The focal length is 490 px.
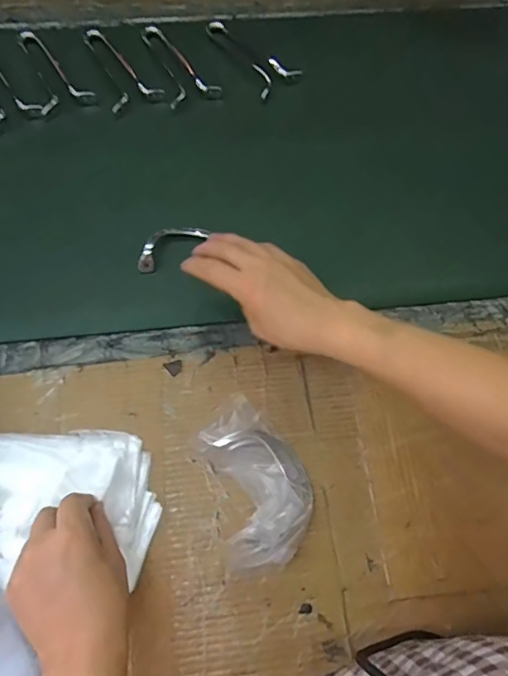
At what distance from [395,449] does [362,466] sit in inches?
1.45

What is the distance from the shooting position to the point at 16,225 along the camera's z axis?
611 millimetres

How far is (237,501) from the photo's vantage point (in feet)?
1.52

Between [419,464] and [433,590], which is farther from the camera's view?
[419,464]

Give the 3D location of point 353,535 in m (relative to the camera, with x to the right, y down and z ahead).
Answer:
(0.092, 0.182, 0.455)

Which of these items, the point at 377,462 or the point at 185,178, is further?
the point at 185,178

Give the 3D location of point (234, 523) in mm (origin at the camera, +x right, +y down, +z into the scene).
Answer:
(-18, 171, 454)

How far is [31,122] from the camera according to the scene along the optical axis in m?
0.64

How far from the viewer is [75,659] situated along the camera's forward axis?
12.26 inches

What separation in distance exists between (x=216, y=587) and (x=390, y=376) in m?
0.24

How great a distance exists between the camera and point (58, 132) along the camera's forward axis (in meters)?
0.64

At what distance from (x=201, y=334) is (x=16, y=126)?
0.38 m

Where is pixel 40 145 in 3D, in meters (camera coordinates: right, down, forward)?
(-0.275, -0.248, 0.635)

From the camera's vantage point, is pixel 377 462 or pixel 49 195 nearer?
pixel 377 462

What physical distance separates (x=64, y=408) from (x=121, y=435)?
6.8 cm

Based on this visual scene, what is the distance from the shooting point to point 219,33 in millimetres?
716

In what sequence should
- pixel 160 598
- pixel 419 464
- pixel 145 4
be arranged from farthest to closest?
pixel 145 4, pixel 419 464, pixel 160 598

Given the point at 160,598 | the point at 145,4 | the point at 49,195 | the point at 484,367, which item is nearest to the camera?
the point at 484,367

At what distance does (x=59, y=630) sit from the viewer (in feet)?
1.04

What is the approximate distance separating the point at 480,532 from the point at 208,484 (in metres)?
0.26

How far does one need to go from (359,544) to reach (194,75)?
61.1 centimetres

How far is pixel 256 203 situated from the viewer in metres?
0.68

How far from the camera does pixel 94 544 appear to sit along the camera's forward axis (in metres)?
0.34
